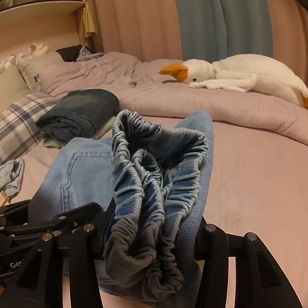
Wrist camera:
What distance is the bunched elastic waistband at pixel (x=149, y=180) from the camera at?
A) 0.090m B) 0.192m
A
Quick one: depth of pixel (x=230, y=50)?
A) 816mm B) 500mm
A
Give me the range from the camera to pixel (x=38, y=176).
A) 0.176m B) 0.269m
B
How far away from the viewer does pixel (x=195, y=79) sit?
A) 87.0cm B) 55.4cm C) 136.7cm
B
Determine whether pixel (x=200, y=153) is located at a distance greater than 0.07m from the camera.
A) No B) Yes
B
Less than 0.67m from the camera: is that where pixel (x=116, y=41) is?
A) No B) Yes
A
